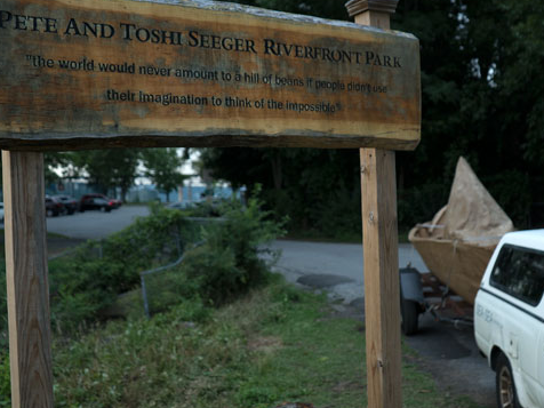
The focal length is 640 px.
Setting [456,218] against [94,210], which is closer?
[456,218]

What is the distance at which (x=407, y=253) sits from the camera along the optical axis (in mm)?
17657

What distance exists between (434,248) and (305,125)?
5.70 metres

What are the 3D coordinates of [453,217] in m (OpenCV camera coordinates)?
(2.57, 0.20, 8.97)

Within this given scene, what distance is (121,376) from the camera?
7.13 m

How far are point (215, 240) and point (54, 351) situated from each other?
3.89m

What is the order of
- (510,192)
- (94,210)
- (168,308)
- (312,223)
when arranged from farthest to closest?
1. (94,210)
2. (312,223)
3. (510,192)
4. (168,308)

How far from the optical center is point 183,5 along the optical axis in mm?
3185

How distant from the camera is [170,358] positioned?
7500 mm

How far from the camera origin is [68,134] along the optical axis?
2.89 m

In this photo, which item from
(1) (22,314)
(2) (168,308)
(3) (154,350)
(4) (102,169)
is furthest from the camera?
(4) (102,169)

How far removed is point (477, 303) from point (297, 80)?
12.2ft

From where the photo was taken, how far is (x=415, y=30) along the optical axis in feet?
75.4

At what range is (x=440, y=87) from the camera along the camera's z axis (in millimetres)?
23095

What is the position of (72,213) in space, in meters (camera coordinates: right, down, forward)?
(-15.73, 0.71, 51.25)

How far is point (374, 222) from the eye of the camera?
12.7 feet

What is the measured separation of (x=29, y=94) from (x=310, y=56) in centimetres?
151

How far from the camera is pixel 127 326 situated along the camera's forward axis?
383 inches

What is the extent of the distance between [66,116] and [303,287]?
11.1m

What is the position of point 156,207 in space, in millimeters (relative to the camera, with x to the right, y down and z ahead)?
(-2428, 70, 13525)

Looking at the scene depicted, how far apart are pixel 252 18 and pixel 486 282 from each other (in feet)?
13.1

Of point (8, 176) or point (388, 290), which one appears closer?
point (8, 176)

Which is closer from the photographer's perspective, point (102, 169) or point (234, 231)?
point (234, 231)
